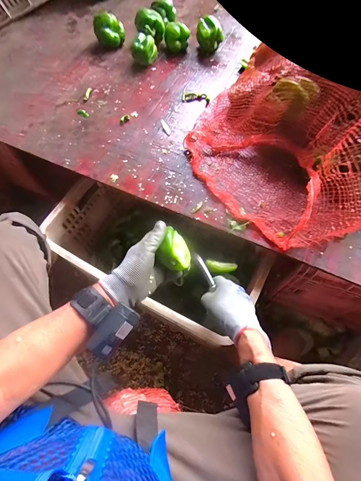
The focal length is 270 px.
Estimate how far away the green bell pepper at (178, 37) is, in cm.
77.3
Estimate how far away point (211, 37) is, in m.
0.725
